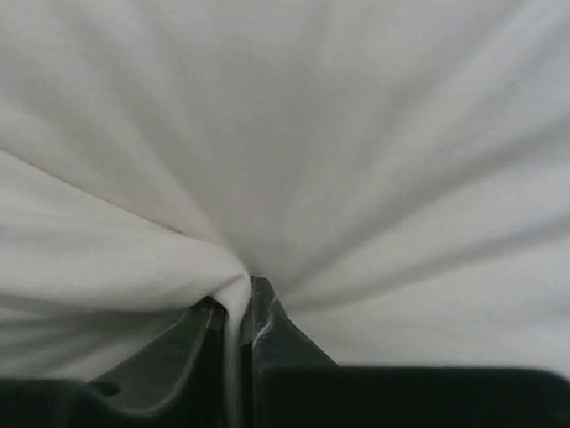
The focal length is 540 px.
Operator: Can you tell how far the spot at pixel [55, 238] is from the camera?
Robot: 13.4cm
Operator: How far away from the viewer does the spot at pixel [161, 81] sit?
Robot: 13.6cm
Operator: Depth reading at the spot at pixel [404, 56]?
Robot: 15.1cm
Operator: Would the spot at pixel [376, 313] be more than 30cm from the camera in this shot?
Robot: Nope
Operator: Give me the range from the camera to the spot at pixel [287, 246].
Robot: 15.1cm
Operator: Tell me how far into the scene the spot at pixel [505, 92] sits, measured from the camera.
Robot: 15.6cm
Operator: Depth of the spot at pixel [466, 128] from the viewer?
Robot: 15.6cm
